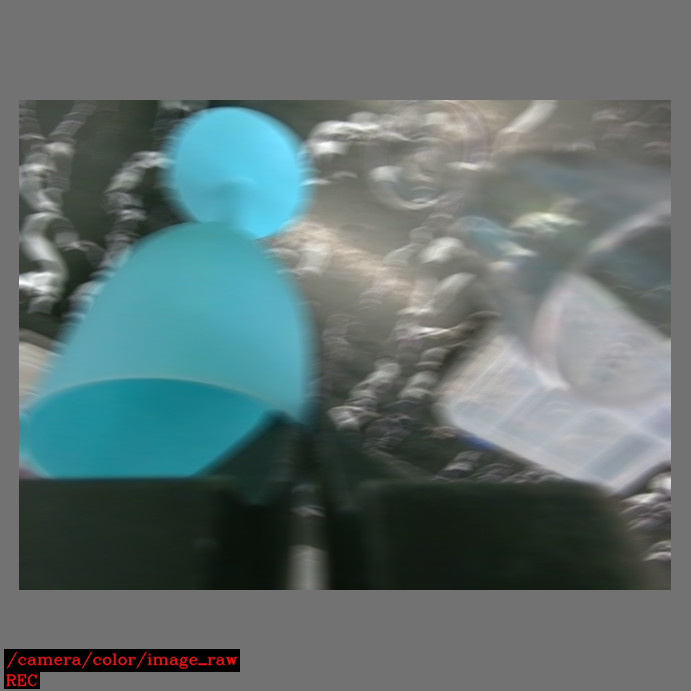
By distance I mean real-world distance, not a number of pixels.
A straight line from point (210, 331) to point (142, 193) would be 21.4 cm long.
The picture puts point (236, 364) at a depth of 10.2 cm.
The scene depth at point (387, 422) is 39.5 cm.
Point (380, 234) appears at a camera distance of 30.3 cm.
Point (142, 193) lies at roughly 27.2 cm from the camera.
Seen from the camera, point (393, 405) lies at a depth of 38.5 cm.
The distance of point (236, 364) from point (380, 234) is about 22.2 cm.
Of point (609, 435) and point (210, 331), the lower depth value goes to point (210, 331).
